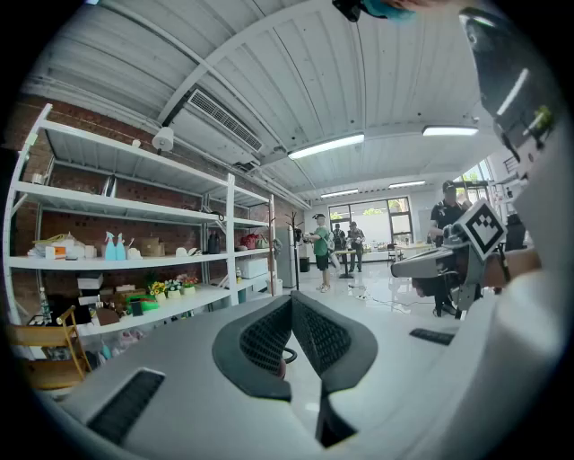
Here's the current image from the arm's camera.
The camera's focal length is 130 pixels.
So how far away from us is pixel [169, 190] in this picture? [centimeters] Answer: 132.7 cm
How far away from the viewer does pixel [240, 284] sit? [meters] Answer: 1.627 m
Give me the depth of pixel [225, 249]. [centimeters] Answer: 216.0 cm
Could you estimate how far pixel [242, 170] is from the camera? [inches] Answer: 97.1 in
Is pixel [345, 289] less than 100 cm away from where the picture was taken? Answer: no
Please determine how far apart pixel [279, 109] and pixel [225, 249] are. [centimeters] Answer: 230.2 cm
